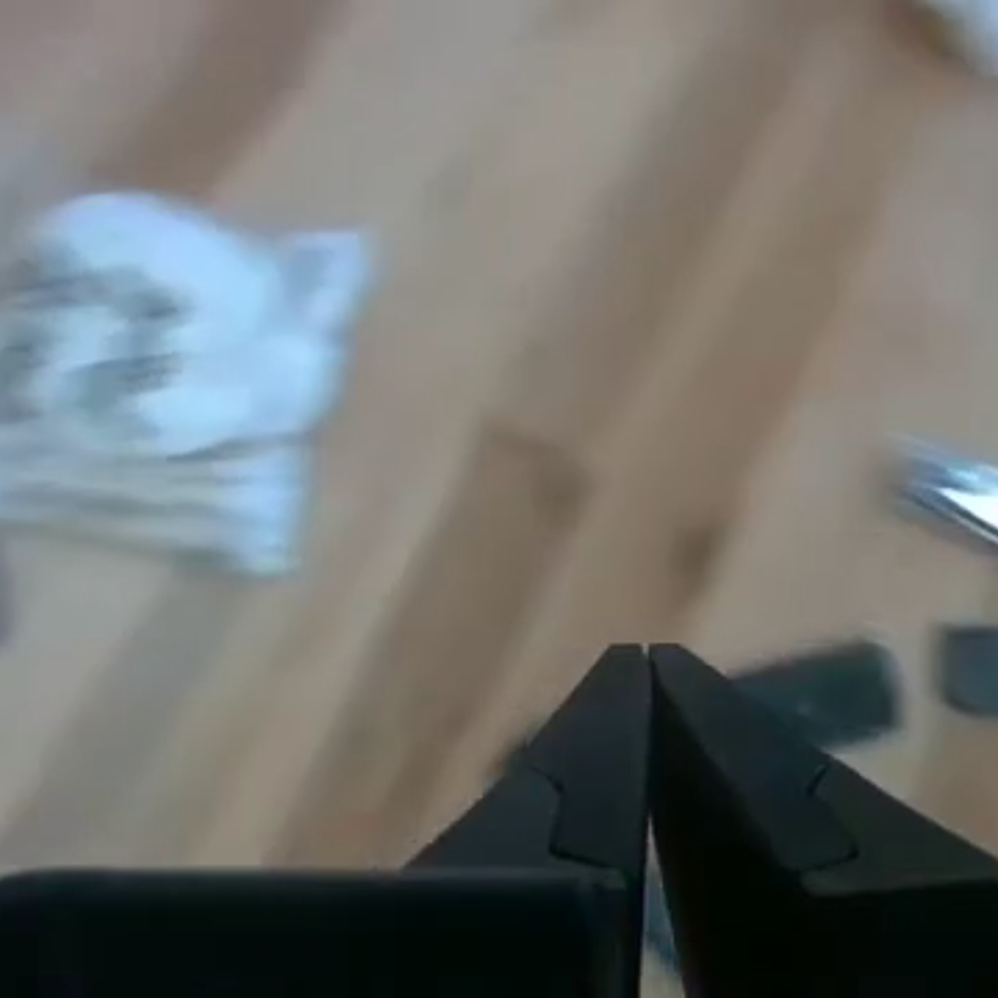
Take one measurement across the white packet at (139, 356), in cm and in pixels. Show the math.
Real size: about 8.3 cm
Opposite edges: (105, 535), (169, 200)
Apparent size = sqrt((169 - 105)^2 + (535 - 200)^2) = 341 px
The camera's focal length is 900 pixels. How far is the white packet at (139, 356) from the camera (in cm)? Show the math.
Distance = focal length * real size / apparent size = 900 * 8.3 / 341 = 21.9 cm
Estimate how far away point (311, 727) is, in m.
0.228
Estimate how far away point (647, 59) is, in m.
0.286
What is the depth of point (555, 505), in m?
0.256
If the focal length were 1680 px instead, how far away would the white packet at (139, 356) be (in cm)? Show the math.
Distance = focal length * real size / apparent size = 1680 * 8.3 / 341 = 40.9 cm
